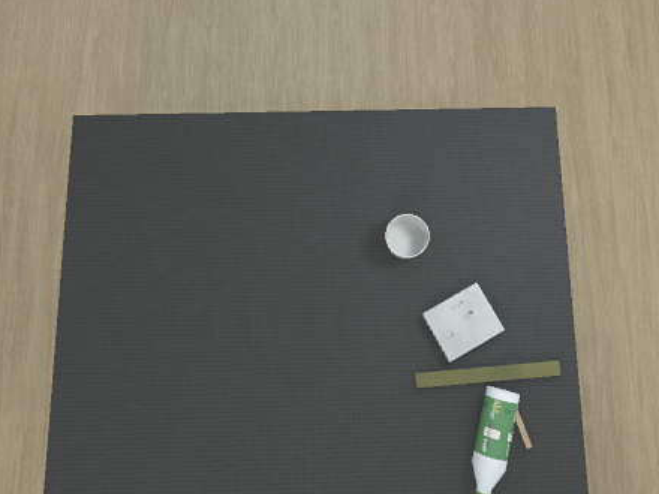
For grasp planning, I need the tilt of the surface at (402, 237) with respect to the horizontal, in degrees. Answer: 0
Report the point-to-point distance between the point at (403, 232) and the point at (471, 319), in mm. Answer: 217
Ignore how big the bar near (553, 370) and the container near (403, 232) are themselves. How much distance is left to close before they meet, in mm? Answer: 224
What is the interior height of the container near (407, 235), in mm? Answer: 50
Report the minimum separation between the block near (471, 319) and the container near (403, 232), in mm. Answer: 104
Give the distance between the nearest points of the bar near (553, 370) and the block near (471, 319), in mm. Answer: 17
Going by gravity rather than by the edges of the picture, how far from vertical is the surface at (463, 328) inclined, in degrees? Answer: 90
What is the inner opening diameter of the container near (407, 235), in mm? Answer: 82
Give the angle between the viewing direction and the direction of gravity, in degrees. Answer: 8
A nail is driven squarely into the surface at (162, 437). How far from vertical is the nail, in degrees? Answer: 0
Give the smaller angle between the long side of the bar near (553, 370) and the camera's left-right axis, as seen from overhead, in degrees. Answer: 4
